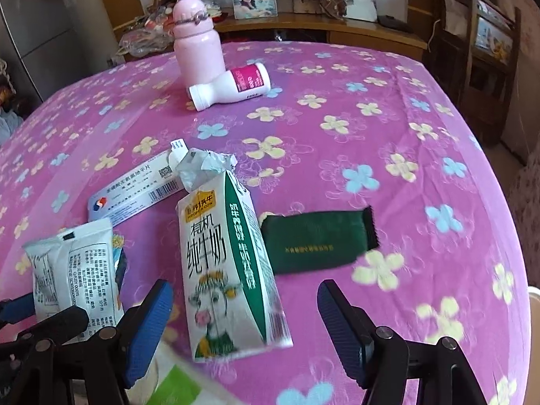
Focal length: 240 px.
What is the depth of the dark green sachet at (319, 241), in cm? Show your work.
Real size ≈ 4.0 cm
Edge pixels: (317, 211), (322, 270)
Size in pixels = √((322 - 317)² + (270 - 211)²) = 59 px
Depth = focal length · real size / size in pixels = 240 · 4.0 / 59 = 16.3 cm
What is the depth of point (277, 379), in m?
0.130
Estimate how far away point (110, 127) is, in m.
0.363
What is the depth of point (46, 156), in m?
0.372
